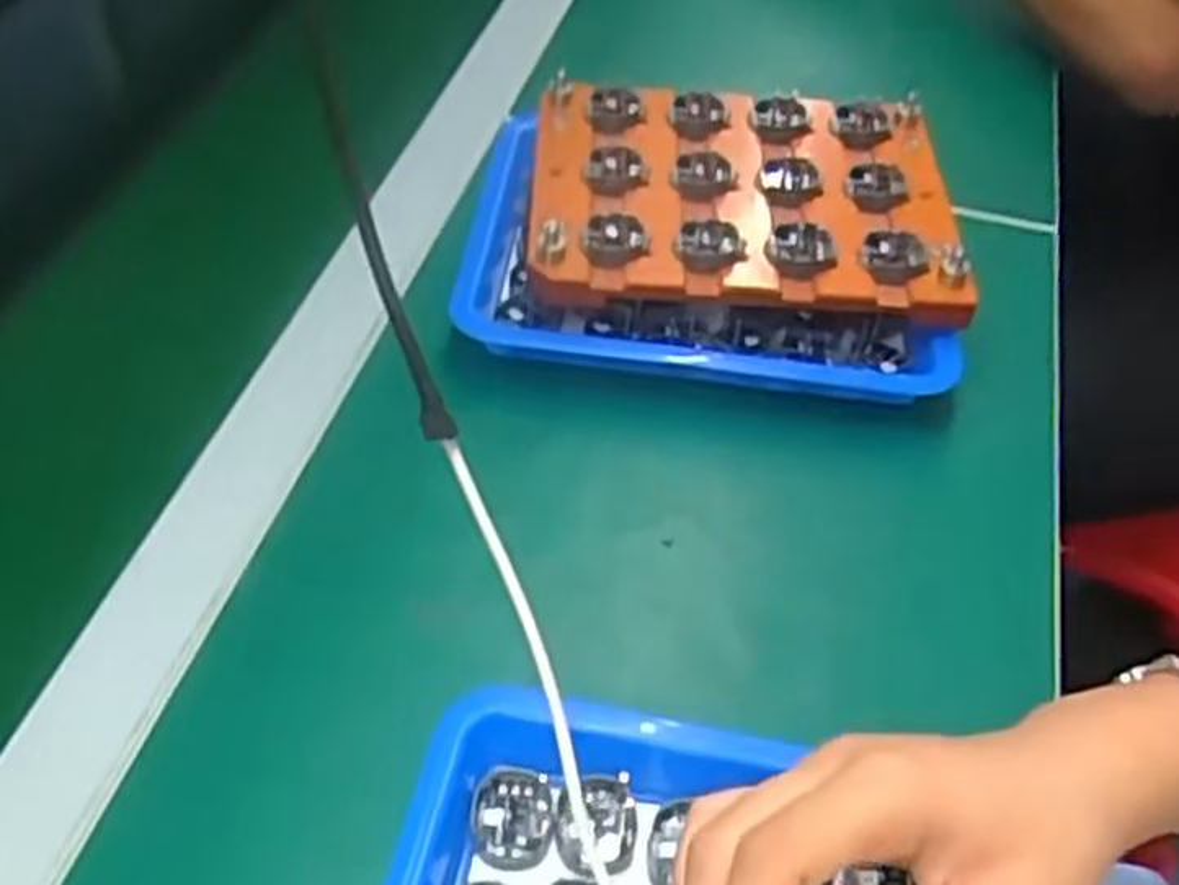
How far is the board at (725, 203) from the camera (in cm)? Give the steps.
Edges: (528, 203), (959, 226)
Actual span ~ 19.7 cm
Span in pixels = sqrt((959 - 528)**2 + (226 - 203)**2) = 432 px
Focal length ~ 1200 px
Depth = focal length * actual span / span in pixels = 1200 * 19.7 / 432 = 54.7 cm
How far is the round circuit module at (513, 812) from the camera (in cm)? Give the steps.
Edges: (513, 768), (513, 870)
Actual span ~ 3.2 cm
Span in pixels = 870 - 768 = 102 px
Depth = focal length * actual span / span in pixels = 1200 * 3.2 / 102 = 37.6 cm
